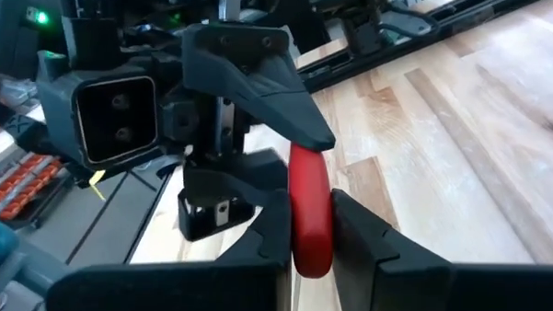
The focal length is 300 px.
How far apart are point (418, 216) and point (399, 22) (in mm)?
333

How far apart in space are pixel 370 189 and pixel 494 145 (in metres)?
0.111

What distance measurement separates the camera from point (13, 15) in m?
0.164

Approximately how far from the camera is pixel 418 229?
0.226m

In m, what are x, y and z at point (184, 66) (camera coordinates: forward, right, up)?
(0.142, -0.044, 0.042)

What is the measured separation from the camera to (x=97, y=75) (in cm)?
14.3

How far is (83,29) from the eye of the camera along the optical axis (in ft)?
0.478

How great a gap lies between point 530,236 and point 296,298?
16.7 cm

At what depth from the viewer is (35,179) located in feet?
9.445

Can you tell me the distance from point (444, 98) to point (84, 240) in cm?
264.1

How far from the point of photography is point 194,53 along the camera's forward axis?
0.449 ft

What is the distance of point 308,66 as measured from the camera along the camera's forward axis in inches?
19.98

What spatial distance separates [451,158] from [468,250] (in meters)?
0.090

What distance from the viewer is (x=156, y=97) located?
0.541 feet

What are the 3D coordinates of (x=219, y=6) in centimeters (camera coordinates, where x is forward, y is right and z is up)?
(15.5, -3.0, 7.7)

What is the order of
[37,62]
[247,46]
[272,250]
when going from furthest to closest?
1. [37,62]
2. [247,46]
3. [272,250]

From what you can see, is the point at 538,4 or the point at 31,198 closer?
the point at 538,4

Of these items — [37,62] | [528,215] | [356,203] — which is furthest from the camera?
[528,215]

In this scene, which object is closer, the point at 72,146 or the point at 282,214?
the point at 282,214

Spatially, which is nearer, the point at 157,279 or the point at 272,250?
the point at 157,279

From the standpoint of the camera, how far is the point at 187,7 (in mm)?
154

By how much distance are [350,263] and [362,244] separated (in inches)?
0.51

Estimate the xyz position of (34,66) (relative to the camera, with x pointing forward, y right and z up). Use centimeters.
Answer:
(17.3, -13.9, 5.1)
